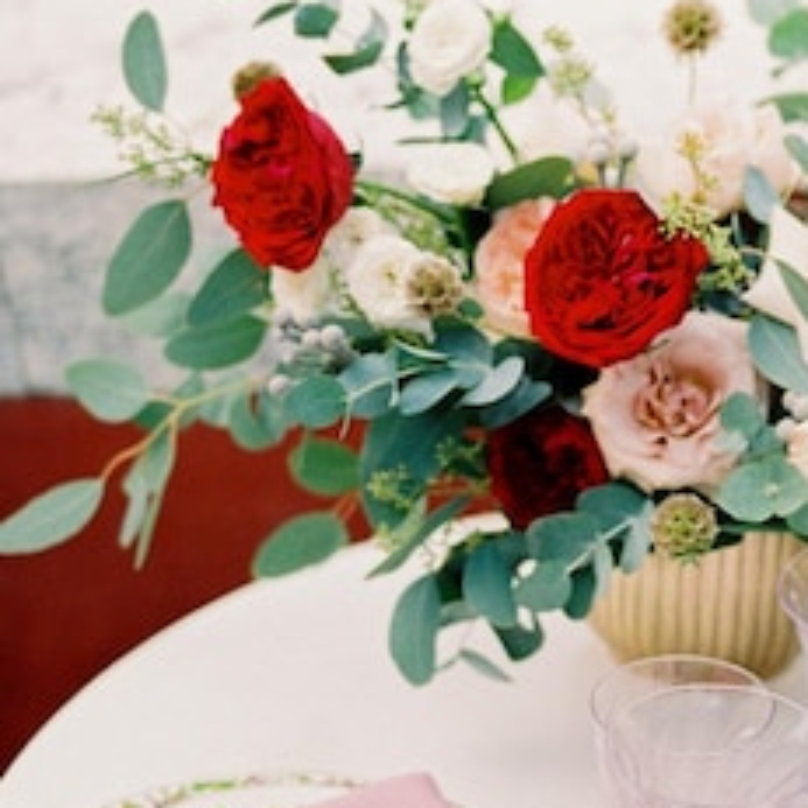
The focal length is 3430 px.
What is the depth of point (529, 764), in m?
1.675
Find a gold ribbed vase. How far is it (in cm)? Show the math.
Location: (704, 606)
Edges: (589, 620), (778, 599)
Span in pixels = √((778 - 589)² + (620 - 599)²) = 190 px
True span ≈ 9.2 cm
Distance from the camera = focal length · true span / span in pixels = 3430 · 9.2 / 190 = 166.1 cm
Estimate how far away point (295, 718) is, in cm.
171.3
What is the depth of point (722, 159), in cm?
156.1
